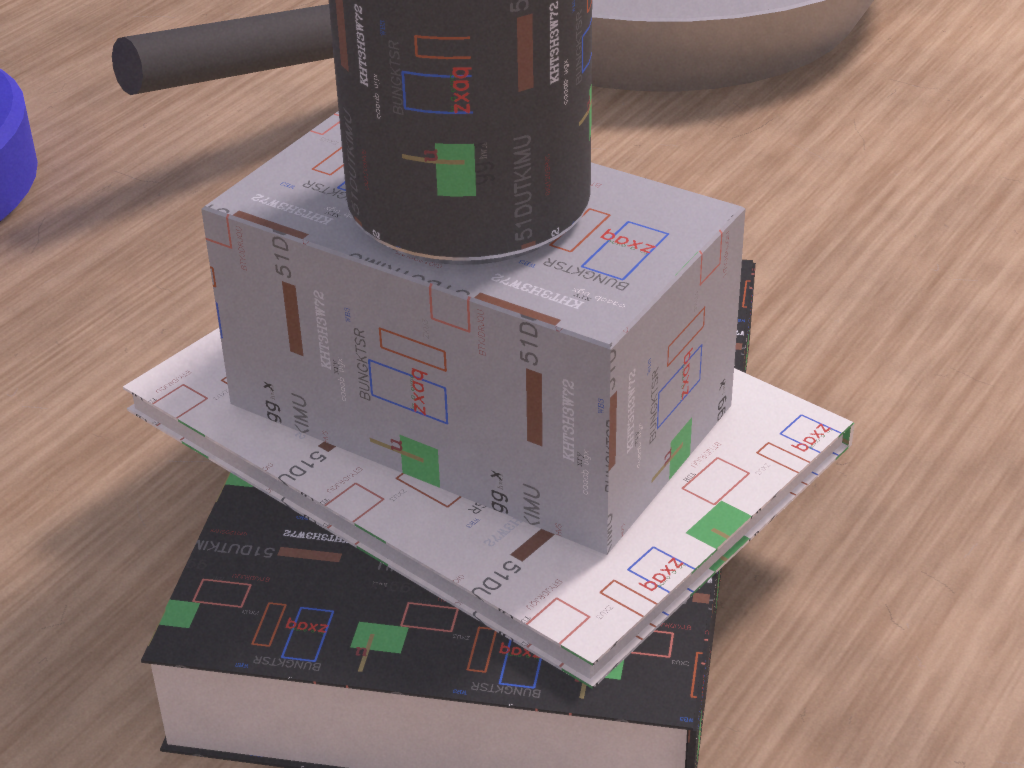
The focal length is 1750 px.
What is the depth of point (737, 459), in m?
0.50
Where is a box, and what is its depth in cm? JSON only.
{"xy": [486, 351], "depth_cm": 45.1}
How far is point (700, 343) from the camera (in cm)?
47.9
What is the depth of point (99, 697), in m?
0.49
